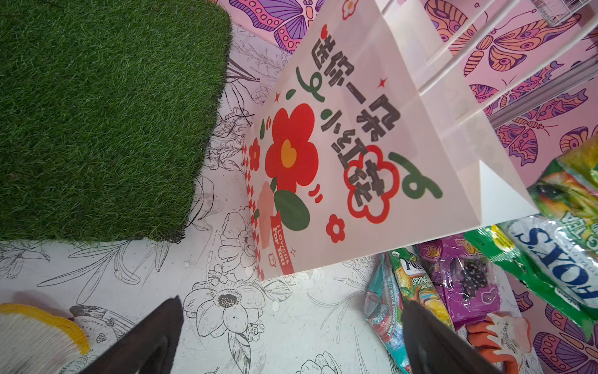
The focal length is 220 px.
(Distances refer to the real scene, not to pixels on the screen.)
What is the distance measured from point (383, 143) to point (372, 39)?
7.2 cm

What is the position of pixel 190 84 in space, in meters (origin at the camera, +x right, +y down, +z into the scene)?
(-0.179, -0.158, 0.363)

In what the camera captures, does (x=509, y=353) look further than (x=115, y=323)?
Yes

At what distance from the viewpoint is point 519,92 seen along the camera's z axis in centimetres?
71.5

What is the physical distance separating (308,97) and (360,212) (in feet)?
0.393

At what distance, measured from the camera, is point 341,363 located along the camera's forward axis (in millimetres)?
321

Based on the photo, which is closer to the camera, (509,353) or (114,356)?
(114,356)

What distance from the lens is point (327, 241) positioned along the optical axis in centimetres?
19.5

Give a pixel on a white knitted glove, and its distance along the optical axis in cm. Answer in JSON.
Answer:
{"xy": [28, 339], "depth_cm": 18.2}

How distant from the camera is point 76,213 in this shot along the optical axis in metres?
0.231

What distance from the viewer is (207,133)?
345 millimetres

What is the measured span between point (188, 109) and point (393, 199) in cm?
32.9

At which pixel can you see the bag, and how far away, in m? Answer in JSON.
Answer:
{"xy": [347, 145], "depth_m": 0.178}

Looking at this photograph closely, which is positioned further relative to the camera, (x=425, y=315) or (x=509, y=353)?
(x=509, y=353)

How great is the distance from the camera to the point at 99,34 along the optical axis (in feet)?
1.039

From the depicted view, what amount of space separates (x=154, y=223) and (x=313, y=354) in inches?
10.25

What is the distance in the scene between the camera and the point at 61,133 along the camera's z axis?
9.85 inches

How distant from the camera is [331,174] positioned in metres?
0.192

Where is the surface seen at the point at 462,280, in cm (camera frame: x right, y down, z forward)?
(30.7, 16.5, 43.4)
